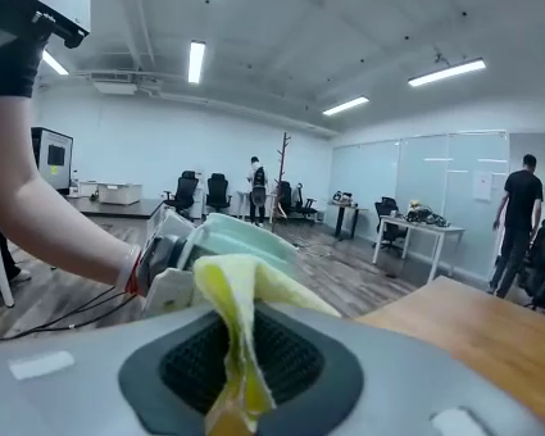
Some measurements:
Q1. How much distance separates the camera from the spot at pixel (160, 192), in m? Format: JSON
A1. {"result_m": 4.172}

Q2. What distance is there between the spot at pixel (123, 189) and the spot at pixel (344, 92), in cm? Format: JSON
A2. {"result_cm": 526.1}

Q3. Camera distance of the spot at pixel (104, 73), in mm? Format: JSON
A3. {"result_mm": 2621}

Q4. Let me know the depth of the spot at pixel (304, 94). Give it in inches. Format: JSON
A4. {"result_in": 191.3}

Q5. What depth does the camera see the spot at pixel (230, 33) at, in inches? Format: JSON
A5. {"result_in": 103.0}

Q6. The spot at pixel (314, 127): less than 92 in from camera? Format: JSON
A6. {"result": false}

